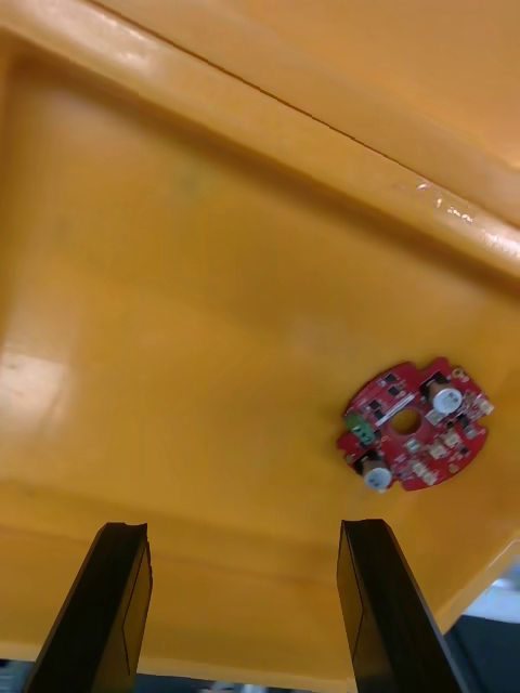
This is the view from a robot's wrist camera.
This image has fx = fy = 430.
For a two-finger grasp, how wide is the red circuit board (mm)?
76
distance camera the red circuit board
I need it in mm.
260
